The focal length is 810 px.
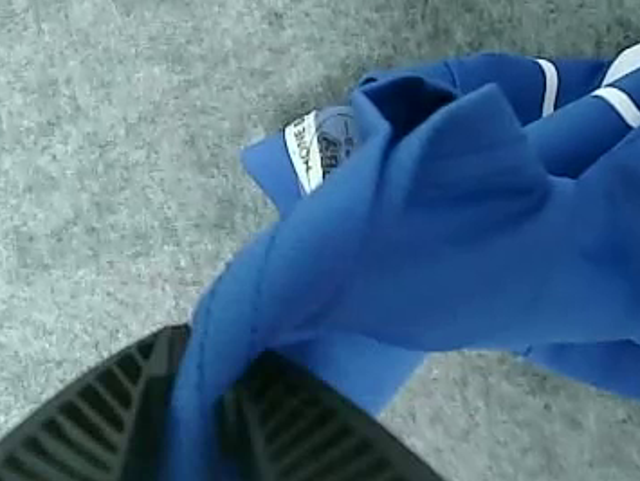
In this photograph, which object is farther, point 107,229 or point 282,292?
point 107,229

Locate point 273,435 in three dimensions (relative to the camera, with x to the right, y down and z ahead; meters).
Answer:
(-0.006, 0.026, 0.108)

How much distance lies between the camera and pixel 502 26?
254mm

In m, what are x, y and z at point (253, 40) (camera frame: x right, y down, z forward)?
(-0.022, -0.065, 0.261)

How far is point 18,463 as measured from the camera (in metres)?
0.096

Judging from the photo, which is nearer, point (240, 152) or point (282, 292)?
point (282, 292)

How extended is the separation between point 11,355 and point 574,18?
0.214m

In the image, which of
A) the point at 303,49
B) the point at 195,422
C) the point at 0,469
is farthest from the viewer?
the point at 303,49

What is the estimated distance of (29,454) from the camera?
9.8 cm

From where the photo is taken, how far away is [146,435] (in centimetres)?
11.4

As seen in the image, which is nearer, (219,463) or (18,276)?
(219,463)

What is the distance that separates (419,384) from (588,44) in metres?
0.116

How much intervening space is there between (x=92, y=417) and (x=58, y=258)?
174mm

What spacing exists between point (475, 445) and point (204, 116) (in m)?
0.135

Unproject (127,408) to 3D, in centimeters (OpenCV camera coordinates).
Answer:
(-2.7, 2.4, 11.5)

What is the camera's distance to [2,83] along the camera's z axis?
0.271 metres

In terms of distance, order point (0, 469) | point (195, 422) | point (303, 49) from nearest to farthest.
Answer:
point (0, 469) → point (195, 422) → point (303, 49)

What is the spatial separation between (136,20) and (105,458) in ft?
0.643

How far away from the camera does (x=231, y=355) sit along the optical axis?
0.123 meters

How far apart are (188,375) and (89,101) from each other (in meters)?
0.171

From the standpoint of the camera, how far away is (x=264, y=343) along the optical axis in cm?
12.5

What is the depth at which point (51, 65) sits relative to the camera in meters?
0.269

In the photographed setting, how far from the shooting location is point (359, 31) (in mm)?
258
